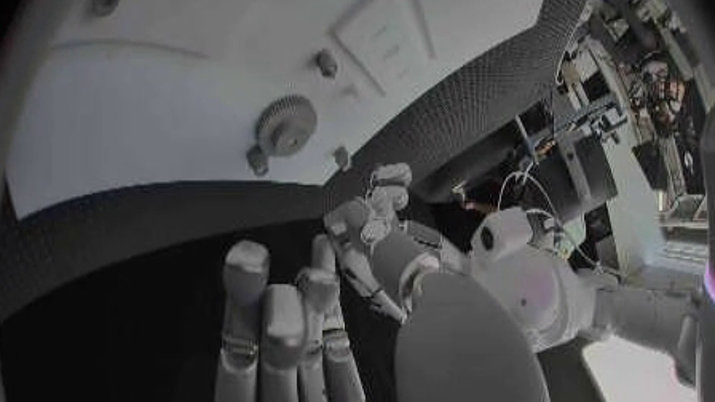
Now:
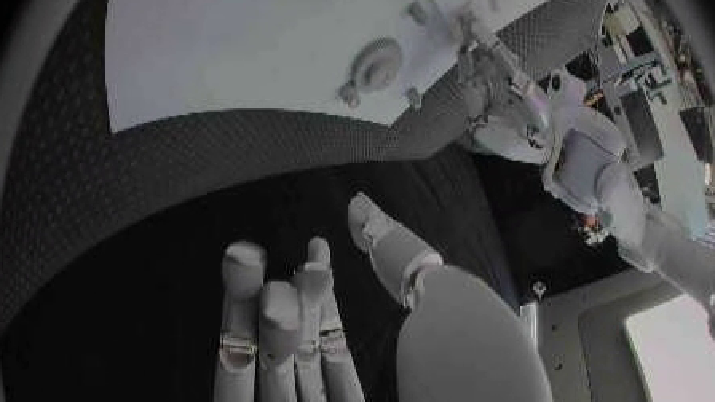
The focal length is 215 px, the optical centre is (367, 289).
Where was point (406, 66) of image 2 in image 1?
[322, 126]
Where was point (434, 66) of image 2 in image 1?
[363, 122]
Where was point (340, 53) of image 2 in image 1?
[236, 118]
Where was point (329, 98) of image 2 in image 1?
[236, 165]
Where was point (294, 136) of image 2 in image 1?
[205, 204]
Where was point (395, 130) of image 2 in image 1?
[329, 188]
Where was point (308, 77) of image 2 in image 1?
[204, 147]
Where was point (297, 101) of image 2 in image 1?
[198, 172]
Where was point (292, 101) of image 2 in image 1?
[192, 172]
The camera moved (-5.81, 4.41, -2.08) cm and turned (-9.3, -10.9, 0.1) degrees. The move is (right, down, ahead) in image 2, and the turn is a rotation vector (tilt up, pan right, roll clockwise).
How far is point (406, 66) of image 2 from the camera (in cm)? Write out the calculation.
Same point in image 1: (322, 126)
Lens distortion: too large to triangulate
Estimated depth ≈ 21.7 cm
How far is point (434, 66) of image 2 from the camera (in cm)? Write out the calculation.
Same point in image 1: (363, 122)
Lens distortion: too large to triangulate
Estimated depth ≈ 23.9 cm
